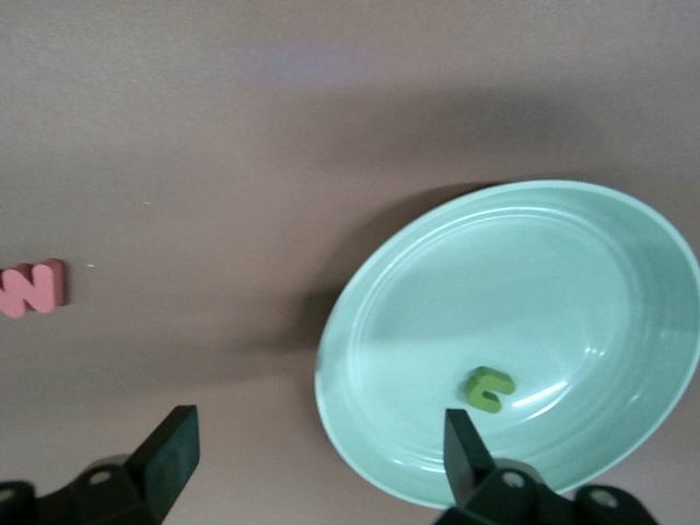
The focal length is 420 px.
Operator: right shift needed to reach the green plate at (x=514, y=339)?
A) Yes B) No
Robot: A)
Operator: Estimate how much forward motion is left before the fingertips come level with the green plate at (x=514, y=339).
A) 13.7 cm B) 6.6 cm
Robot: B)
